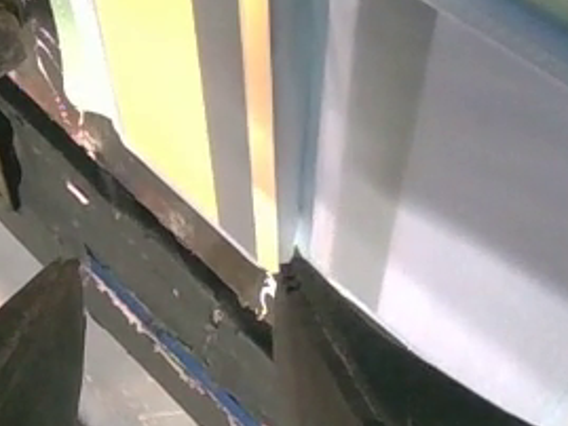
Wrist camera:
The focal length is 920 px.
Is the camera more than 20 cm away from the point at (x=89, y=216)? True or false?
True
I'm wondering how far the point at (x=47, y=207) is from the point at (x=81, y=173).
6.6 cm
What depth would a depth sensor at the camera report for the point at (x=423, y=342)?
18.6 cm
Give the depth of the point at (x=543, y=144) relative to the camera.
13.0 cm
depth from camera for the point at (x=72, y=148)
30.6 cm
Between the point at (x=72, y=148) and the point at (x=89, y=216), what's the distance?
4.1 cm
